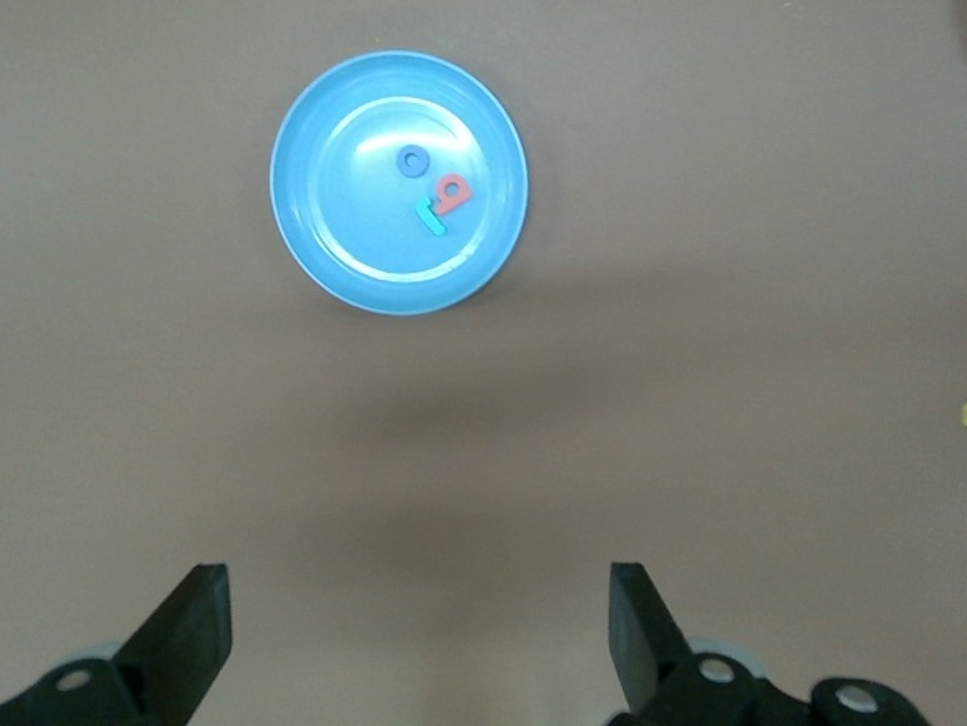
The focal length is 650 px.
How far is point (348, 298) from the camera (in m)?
0.521
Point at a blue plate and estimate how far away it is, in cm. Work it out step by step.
Location: (400, 172)
Edge pixels: (399, 52), (399, 313)
Size in pixels = 313 - 52 = 261 px
Real size ~ 19.8 cm
Depth = focal length * real size / size in pixels = 650 * 19.8 / 261 = 49.3 cm
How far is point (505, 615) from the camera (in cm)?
61.5
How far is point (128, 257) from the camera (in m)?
0.535
